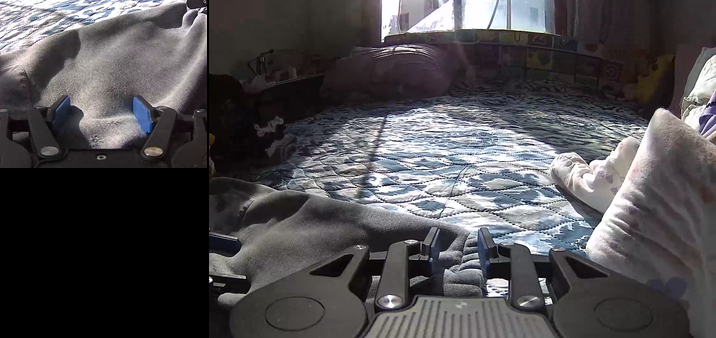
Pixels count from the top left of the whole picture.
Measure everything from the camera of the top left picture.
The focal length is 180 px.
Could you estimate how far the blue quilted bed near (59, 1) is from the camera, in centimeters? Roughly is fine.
40
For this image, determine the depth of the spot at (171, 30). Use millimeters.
240
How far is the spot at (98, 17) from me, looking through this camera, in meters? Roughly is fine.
0.32
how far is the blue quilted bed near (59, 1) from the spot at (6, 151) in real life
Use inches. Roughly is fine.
17
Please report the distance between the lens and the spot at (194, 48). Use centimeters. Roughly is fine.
19
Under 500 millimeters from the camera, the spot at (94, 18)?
yes
